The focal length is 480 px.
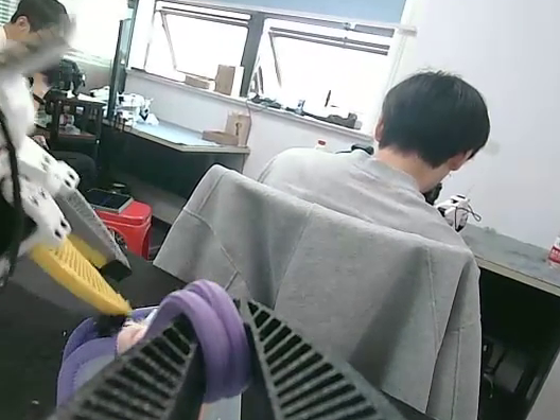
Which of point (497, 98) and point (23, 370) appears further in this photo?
point (497, 98)

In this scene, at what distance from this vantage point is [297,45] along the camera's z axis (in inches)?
96.40

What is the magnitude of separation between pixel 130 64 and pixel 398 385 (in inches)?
105.26

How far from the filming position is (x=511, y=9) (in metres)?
1.896

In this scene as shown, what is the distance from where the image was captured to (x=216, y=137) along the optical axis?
8.486 feet

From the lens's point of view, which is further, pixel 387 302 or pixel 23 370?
pixel 387 302

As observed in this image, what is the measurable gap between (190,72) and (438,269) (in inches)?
90.55

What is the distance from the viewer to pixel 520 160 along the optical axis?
1.913 metres

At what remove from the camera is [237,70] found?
2.615 m

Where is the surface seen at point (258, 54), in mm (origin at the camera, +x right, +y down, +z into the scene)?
(-116, -818, 2548)

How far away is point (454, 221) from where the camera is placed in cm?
180.2

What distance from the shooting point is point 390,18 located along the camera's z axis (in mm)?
2157

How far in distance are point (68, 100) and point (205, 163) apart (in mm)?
715

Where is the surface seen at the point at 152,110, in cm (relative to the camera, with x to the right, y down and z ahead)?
(-78.2, -60.6, 291.5)

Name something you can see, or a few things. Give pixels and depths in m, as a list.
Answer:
- strap (210, 338): 0.111 m

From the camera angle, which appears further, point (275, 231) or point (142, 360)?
point (275, 231)

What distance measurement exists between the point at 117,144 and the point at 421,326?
7.207ft

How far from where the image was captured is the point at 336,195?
2.820 ft
